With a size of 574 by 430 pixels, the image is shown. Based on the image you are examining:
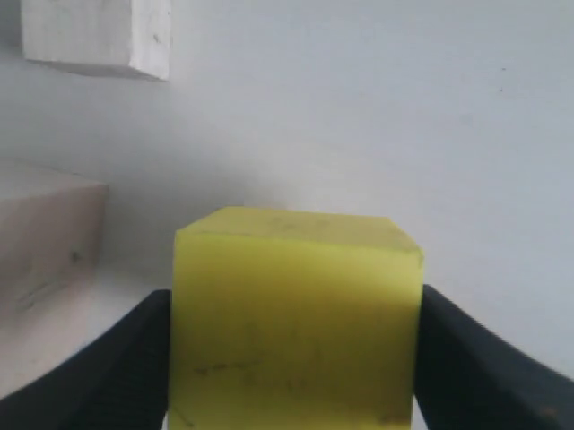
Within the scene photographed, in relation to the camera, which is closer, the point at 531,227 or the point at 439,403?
the point at 439,403

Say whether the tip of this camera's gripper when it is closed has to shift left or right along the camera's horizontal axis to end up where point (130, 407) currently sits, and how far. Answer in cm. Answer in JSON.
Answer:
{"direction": "left", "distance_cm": 3.1}

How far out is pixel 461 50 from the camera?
0.585 ft

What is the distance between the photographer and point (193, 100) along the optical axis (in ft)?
0.623

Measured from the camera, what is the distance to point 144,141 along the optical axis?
0.636ft

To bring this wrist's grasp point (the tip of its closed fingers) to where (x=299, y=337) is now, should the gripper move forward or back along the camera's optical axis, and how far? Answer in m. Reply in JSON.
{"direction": "back", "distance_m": 0.028}

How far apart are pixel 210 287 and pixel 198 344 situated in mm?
13

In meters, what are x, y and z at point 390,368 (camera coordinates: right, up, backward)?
(0.023, -0.037, -0.097)

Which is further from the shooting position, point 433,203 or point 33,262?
point 433,203

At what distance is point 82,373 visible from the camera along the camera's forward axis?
0.076 meters

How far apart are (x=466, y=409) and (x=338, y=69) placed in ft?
0.453

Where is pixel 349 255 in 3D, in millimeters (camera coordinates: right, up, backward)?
(14, -13, -96)

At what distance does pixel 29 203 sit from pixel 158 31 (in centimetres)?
7.9

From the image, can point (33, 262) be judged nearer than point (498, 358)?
No

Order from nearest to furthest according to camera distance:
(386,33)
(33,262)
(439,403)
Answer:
(439,403) → (33,262) → (386,33)

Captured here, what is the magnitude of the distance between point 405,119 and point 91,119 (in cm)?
13.5

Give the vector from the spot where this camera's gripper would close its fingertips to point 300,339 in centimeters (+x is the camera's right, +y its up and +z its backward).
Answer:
(0.1, 0.5, 3.0)

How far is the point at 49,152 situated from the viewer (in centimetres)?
19.8

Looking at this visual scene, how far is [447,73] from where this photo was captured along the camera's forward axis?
18.0cm

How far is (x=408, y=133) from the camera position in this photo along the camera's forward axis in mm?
184

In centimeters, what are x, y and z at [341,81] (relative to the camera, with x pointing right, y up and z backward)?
(2.3, 4.9, -18.4)

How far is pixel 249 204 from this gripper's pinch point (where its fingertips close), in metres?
0.082

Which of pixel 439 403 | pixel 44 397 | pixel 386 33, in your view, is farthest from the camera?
pixel 386 33

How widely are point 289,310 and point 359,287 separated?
0.054 feet

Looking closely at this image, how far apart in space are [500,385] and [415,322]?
2.8cm

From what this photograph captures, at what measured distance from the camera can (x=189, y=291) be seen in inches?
3.90

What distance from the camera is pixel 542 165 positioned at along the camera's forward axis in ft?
0.596
